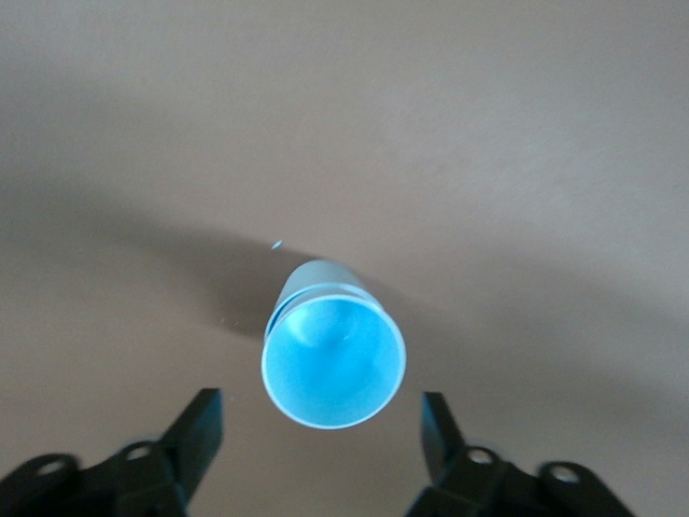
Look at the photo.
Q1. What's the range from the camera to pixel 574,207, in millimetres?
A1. 330

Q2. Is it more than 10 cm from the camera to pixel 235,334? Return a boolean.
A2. True

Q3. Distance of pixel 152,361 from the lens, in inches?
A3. 13.0

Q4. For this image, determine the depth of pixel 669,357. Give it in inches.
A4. 15.1

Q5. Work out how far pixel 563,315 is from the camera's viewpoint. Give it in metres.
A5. 0.357

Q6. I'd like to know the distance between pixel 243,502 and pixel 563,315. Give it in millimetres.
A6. 334

